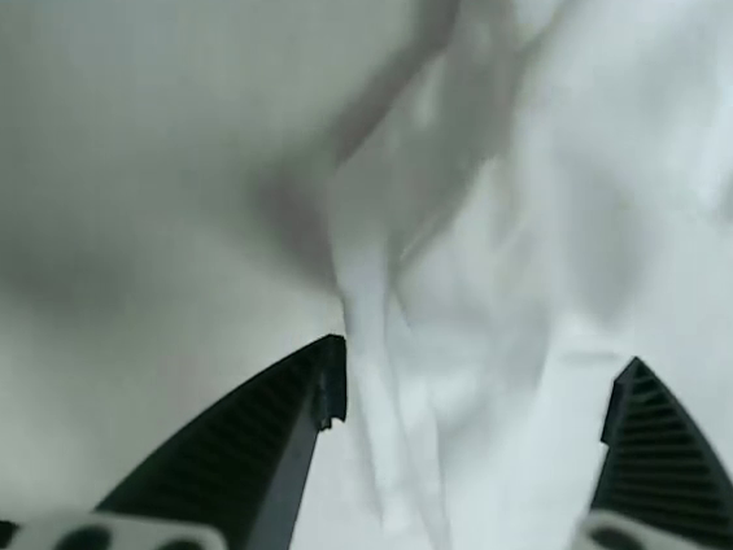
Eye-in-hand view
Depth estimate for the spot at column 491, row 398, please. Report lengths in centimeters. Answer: Depth: 14.1 cm.
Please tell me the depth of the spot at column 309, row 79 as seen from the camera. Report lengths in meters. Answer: It's roughly 0.114 m from the lens.
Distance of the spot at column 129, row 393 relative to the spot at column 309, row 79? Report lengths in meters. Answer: About 0.088 m apart.
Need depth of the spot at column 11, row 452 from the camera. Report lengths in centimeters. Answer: Its depth is about 15.4 cm.
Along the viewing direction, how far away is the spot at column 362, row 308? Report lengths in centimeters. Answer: The camera is 13.1 cm from the spot at column 362, row 308.
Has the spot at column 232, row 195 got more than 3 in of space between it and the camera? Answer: yep
